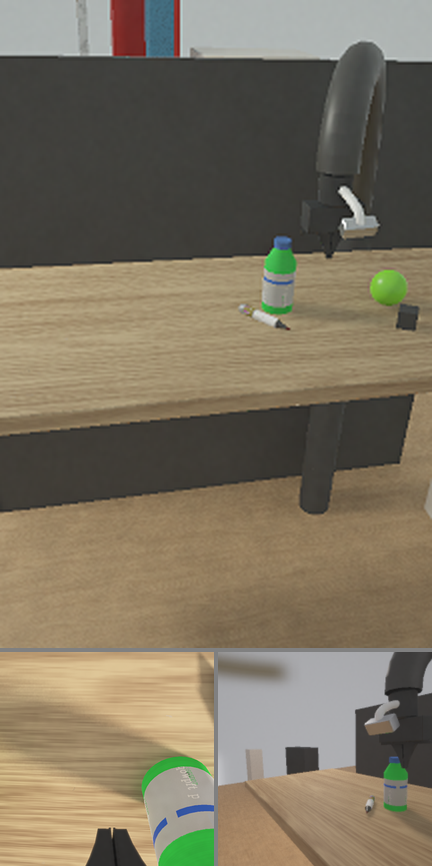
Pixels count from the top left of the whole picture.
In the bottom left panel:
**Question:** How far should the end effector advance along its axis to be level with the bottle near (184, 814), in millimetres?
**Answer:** 54 millimetres

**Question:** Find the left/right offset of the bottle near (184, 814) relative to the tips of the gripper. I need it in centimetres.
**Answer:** right: 5.0 centimetres

